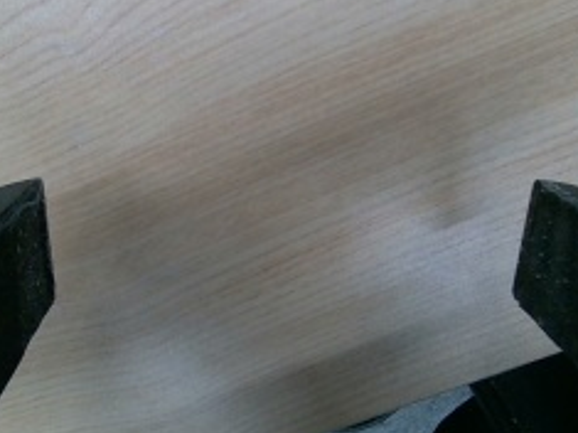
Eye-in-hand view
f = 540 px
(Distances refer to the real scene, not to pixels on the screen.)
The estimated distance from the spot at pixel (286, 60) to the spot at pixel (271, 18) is 0.3 inches.
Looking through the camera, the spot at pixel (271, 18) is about 4.1 inches away.
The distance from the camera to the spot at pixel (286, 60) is 4.1 inches.
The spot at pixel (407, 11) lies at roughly 4.1 inches from the camera.
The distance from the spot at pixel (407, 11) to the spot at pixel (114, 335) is 3.7 inches.
